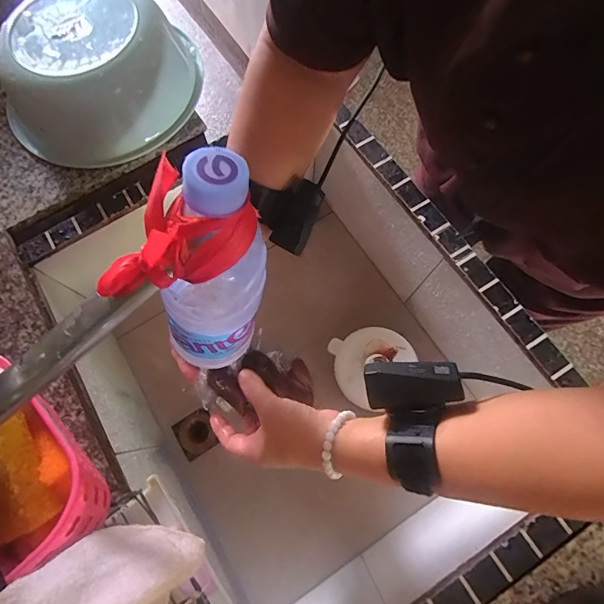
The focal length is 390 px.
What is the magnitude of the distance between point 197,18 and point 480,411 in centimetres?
199.9

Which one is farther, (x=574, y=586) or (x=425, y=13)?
(x=574, y=586)

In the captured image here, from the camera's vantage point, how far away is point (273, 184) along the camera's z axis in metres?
0.381

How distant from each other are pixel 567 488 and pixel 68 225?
603 mm

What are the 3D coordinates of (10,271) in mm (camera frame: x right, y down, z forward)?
(-382, -41, 483)

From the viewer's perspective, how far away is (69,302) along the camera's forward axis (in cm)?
60.2

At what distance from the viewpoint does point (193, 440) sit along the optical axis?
0.623 metres

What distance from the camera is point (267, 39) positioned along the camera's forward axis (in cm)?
32.8

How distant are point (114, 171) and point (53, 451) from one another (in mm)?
400

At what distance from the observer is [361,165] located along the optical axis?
0.580 metres

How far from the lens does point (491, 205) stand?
30.6 centimetres

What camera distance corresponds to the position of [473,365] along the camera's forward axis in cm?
60.5

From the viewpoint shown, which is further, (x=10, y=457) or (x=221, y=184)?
(x=10, y=457)

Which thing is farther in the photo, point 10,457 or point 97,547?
point 10,457

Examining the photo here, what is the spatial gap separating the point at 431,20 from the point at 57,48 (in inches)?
19.84

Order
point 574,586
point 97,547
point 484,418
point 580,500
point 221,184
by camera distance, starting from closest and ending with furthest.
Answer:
1. point 221,184
2. point 97,547
3. point 580,500
4. point 484,418
5. point 574,586

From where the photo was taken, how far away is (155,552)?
0.226 m

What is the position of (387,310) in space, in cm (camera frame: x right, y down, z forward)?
(14.9, 1.5, 69.1)

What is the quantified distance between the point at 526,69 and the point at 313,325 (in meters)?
0.515

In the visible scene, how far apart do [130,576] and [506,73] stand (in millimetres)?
335

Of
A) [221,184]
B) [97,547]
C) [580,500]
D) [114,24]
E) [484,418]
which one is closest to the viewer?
[221,184]

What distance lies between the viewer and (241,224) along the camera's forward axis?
19.5 cm

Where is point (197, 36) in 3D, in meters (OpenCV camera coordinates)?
(-0.468, -1.184, 1.695)
